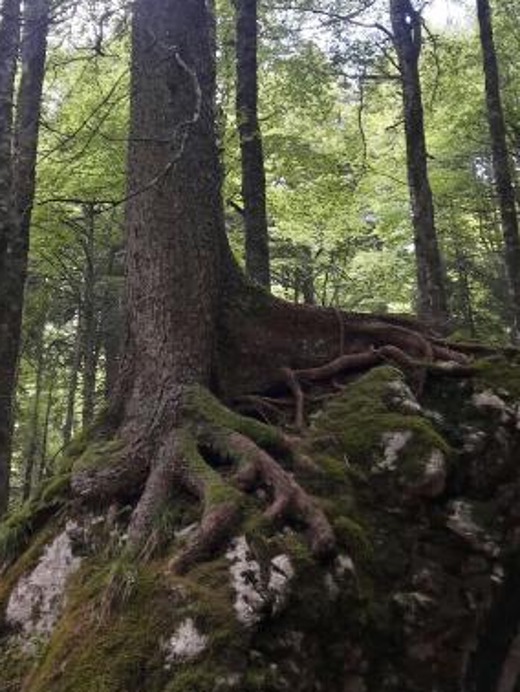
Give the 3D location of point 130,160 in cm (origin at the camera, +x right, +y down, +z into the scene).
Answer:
(-104, -150, 567)

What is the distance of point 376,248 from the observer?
22.4 metres

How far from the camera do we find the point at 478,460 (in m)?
5.33

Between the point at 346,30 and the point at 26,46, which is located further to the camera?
the point at 346,30

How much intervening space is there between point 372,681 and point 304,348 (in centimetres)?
275

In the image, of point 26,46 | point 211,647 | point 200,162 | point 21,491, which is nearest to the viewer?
point 211,647

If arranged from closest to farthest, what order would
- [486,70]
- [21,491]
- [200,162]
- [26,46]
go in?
[200,162] → [26,46] → [486,70] → [21,491]

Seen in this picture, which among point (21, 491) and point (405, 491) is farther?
point (21, 491)

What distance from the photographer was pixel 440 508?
507cm

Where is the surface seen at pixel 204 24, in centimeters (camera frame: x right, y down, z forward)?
(-46, -268, 576)

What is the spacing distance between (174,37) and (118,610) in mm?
4200

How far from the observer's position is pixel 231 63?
14374 mm

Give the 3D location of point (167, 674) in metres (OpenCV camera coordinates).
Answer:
(-0.46, 1.60, 3.71)

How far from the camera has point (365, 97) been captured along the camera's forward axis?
52.4 ft

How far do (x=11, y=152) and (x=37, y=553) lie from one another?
5.92 meters

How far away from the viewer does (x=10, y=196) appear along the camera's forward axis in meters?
8.89

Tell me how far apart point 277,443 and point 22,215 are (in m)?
5.73

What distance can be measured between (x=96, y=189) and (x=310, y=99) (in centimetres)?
482

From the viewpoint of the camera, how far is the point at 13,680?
4.37 m

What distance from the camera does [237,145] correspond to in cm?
1428

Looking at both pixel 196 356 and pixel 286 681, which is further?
pixel 196 356

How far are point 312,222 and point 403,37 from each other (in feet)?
21.3

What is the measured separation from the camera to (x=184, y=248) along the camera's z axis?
217 inches
